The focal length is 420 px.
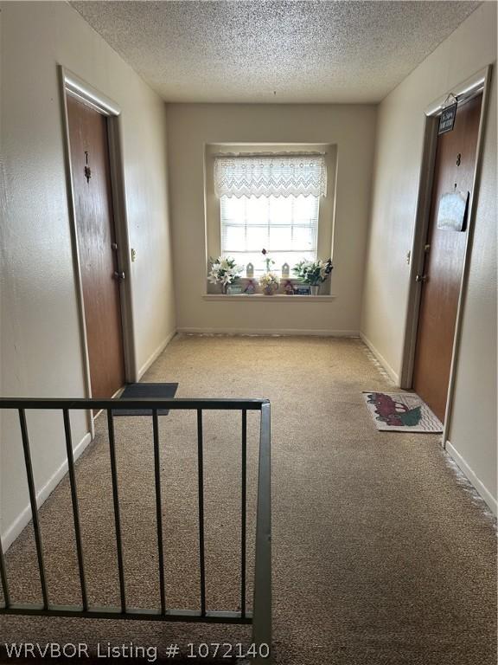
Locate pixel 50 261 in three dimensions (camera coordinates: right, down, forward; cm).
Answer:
(-103, -37, 216)

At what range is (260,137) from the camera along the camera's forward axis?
4609 millimetres

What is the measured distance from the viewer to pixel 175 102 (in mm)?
4492

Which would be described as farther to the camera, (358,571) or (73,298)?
(73,298)

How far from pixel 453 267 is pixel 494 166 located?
0.75 metres

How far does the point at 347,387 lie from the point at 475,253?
1613mm

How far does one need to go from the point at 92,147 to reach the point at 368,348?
131 inches

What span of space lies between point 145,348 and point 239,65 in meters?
2.53

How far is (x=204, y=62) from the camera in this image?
3.22 m

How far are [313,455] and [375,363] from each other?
6.31 ft

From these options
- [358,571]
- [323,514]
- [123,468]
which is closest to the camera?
[358,571]

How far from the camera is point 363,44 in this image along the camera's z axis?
2.86m

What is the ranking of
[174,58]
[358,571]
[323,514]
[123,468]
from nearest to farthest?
[358,571] → [323,514] → [123,468] → [174,58]

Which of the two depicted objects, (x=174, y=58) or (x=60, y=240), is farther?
(x=174, y=58)

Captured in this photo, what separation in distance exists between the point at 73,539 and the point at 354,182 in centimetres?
435

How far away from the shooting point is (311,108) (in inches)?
178

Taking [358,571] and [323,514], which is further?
[323,514]

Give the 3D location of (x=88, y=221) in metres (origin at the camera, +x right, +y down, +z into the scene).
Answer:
(-1.09, -0.76, 2.83)

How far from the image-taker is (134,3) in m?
2.30

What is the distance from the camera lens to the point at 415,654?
4.49 feet

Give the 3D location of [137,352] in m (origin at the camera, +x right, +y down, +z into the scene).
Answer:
(-0.99, 0.18, 3.69)

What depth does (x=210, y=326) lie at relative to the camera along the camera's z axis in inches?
205

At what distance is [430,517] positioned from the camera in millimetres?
2004
